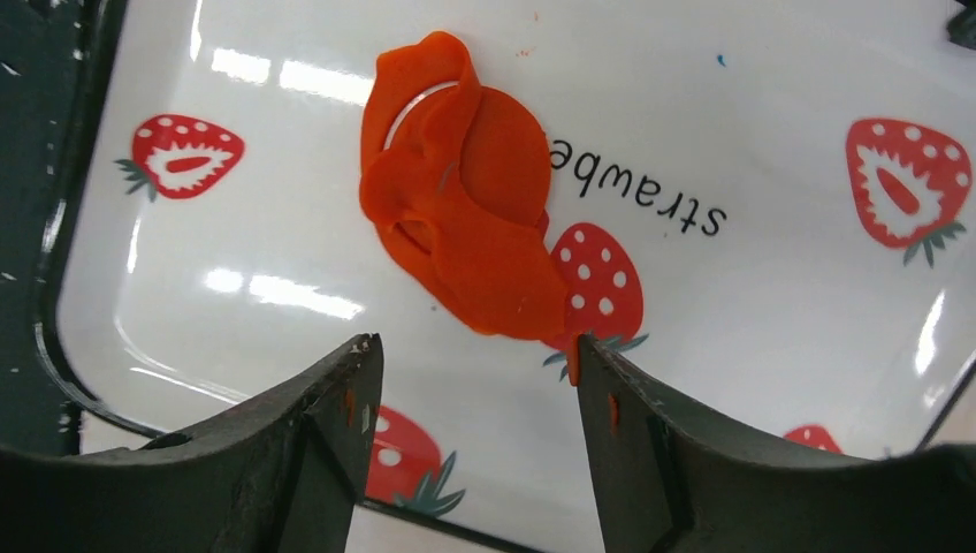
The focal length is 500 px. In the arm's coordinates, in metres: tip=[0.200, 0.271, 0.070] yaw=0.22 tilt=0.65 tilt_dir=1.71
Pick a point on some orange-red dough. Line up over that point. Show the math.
Orange-red dough: pixel (456, 183)
Spot straight below the gripper: (468, 302)
Offset right in the image ≈ -0.005 m
Offset up in the image ≈ 0.046 m
Image right, in the arm's axes = (cos(yaw), sin(yaw)) = (cos(0.22), sin(0.22)) = (0.976, 0.218)
Image up, in the arm's axes = (-sin(yaw), cos(yaw)) = (-0.218, 0.976)
Move = offset right × image right + offset up × image up = -0.005 × (0.976, 0.218) + 0.046 × (-0.218, 0.976) = (-0.015, 0.044) m
Target = tip + move = (0.200, 0.271) + (-0.015, 0.044) = (0.185, 0.315) m
Length of the move = √((-0.015)² + 0.044²) = 0.046 m
Lined up before moving (within 0.02 m)? 0.046 ≥ 0.02, so no
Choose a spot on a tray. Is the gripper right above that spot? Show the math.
Tray: pixel (740, 120)
Spot straight below the gripper: (468, 302)
Offset right in the image ≈ 0.105 m
Offset up in the image ≈ 0.072 m
Image right, in the arm's axes = (cos(yaw), sin(yaw)) = (cos(0.22), sin(0.22)) = (0.976, 0.218)
Image up, in the arm's axes = (-sin(yaw), cos(yaw)) = (-0.218, 0.976)
Move = offset right × image right + offset up × image up = 0.105 × (0.976, 0.218) + 0.072 × (-0.218, 0.976) = (0.087, 0.093) m
Target = tip + move = (0.200, 0.271) + (0.087, 0.093) = (0.287, 0.364) m
Length of the move = √(0.087² + 0.093²) = 0.127 m
Lined up (within 0.02 m)? 0.127 ≥ 0.02, so no
